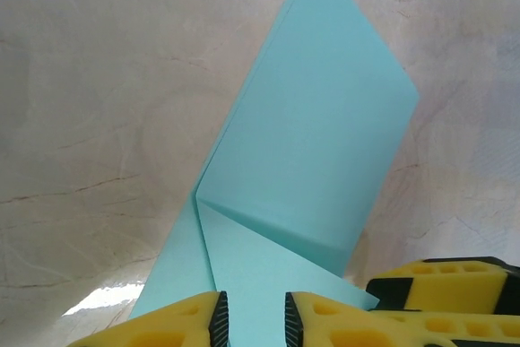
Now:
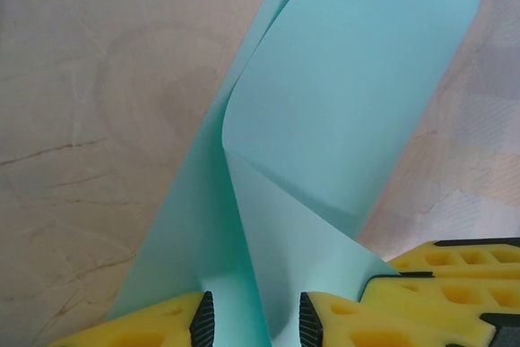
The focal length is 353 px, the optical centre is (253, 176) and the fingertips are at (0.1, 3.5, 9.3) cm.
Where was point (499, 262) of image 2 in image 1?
[466, 271]
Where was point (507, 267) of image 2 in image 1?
[470, 274]
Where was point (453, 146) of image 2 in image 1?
[440, 177]
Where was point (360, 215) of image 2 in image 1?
[343, 247]
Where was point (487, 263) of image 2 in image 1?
[456, 272]
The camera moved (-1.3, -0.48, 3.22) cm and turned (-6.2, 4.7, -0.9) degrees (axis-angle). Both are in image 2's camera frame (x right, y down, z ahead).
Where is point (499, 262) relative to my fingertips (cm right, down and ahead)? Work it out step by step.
In image 1: (466, 271)
Lens distortion: small
Without the rotation = (466, 271) rotated by (6.2, -4.7, 0.9) degrees = (423, 231)
Disparity in x = 423 - 499 = -76 px
Pixels from centre = 423 - 253 = 170 px
Depth = (focal length * move right - pixels from centre * move ahead) / disparity = (353 * (-1.3) - 170 * 3.22) / (-76) = (-458.9 - 547.4) / (-76) = -1006.3 / (-76) = 13.2 cm
Right of the camera = (x - centre x) * depth / focal length = (499 - 253) * 13.2 / 353 = 9.2 cm
Down from the camera = (y - centre y) * depth / focal length = (262 - 176) * 13.2 / 353 = 3.2 cm
Offset = (right, down, depth) - fingertips = (9.2, 3.2, 13.2) - (0.1, 3.5, 9.3) = (9.1, -0.3, 3.9) cm
Between the fingers? no
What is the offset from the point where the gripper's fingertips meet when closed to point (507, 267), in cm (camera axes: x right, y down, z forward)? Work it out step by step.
In image 1: (470, 274)
Lens distortion: small
Without the rotation = (470, 274) rotated by (6.2, -4.7, 0.9) degrees = (426, 233)
Disparity in x = 426 - 507 = -81 px
Pixels from centre = 426 - 253 = 173 px
Depth = (focal length * move right - pixels from centre * move ahead) / disparity = (353 * (-1.3) - 173 * 3.22) / (-81) = (-458.9 - 557.06) / (-81) = -1015.96 / (-81) = 12.5 cm
Right of the camera = (x - centre x) * depth / focal length = (507 - 253) * 12.5 / 353 = 9.0 cm
Down from the camera = (y - centre y) * depth / focal length = (267 - 176) * 12.5 / 353 = 3.2 cm
Offset = (right, down, depth) - fingertips = (9.0, 3.2, 12.5) - (0.1, 3.5, 9.3) = (8.9, -0.3, 3.2) cm
Between the fingers? no
